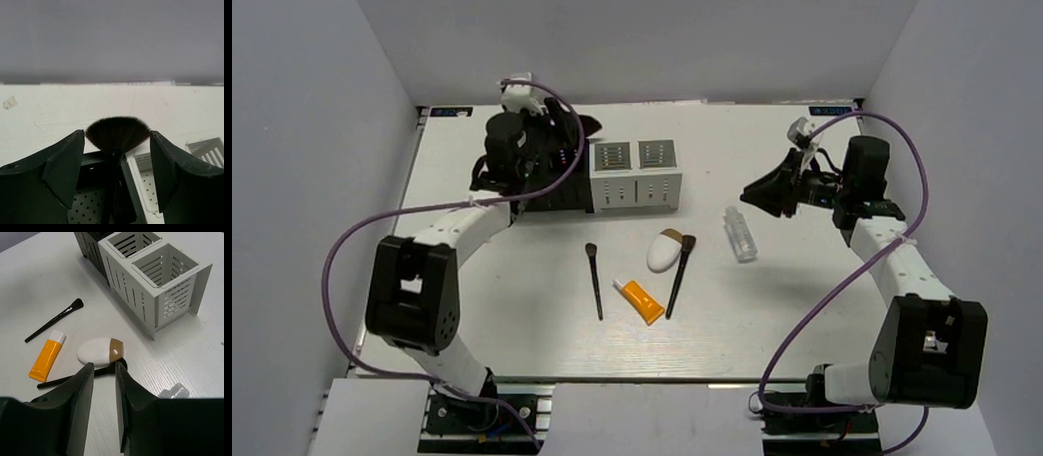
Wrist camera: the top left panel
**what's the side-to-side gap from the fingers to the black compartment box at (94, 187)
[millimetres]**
Close to 44 millimetres left.

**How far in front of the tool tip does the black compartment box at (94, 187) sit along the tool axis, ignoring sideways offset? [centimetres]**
About 1.8 centimetres, forward only.

